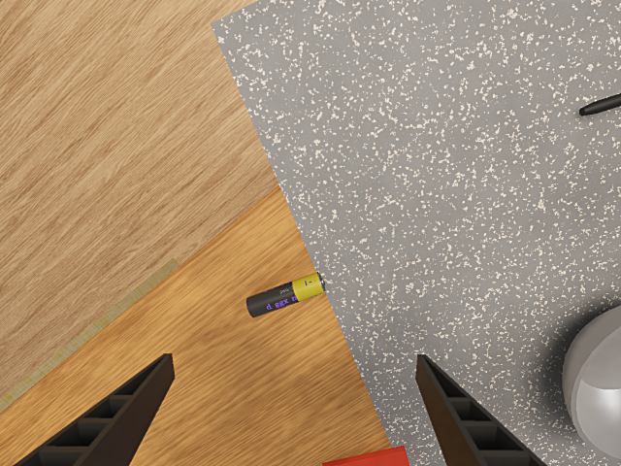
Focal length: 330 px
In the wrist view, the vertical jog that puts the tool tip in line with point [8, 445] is 138 mm down.
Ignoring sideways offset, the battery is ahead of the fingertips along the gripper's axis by 68 mm.
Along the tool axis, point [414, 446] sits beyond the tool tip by 83 mm.
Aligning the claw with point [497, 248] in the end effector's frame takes 124 mm to the right and 28 mm up.
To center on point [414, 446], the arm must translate right.
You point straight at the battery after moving 10 mm to the left and 1 mm up.
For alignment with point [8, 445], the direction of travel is left.
